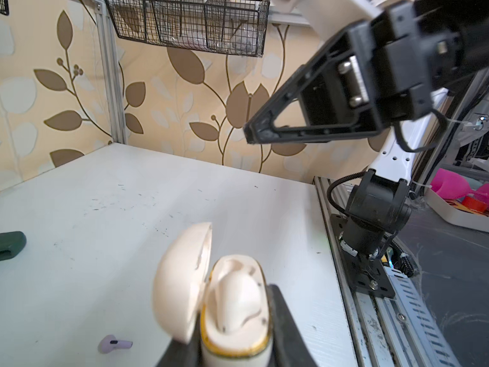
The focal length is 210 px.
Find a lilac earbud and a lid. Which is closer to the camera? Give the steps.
Lilac earbud: pixel (109, 343), depth ≈ 24.7 cm
Lid: pixel (179, 285), depth ≈ 6.8 cm
Comparison: 6.8 < 24.7
Closer: lid
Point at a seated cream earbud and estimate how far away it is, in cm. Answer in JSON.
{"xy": [237, 290], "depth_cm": 6.6}
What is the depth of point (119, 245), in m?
0.372
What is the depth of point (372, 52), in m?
0.133
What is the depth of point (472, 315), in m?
0.334
